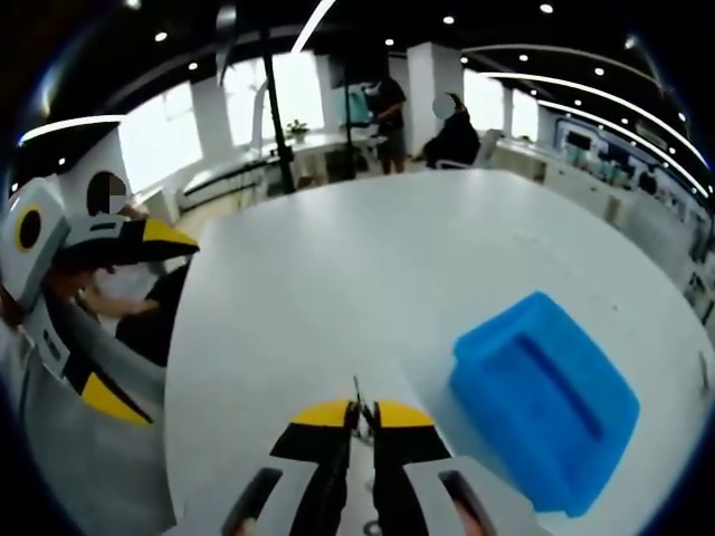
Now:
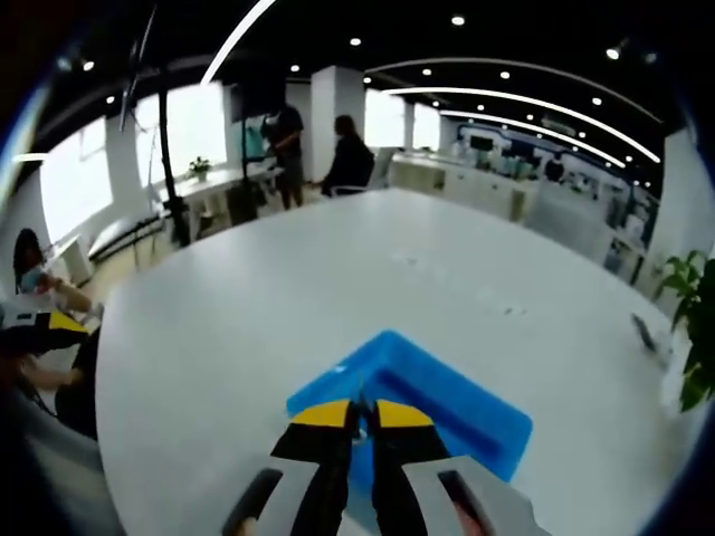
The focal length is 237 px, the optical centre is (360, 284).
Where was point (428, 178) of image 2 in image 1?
[528, 168]
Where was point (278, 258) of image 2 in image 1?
[405, 214]
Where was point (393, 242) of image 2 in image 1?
[515, 220]
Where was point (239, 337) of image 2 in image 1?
[371, 281]
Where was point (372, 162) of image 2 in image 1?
[478, 142]
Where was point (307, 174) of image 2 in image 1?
[408, 147]
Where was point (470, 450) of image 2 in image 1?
[581, 429]
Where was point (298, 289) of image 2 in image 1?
[432, 245]
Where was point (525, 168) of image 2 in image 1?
[620, 175]
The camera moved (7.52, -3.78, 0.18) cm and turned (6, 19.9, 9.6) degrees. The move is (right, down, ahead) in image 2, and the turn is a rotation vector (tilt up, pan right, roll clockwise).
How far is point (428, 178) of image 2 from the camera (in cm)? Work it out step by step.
Match in image 1: (528, 168)
Lens distortion: too large to triangulate
Estimated depth ≈ 328.0 cm
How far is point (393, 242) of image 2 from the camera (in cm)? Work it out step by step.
Match in image 1: (515, 220)
Lens distortion: too large to triangulate
Estimated depth ≈ 52.3 cm
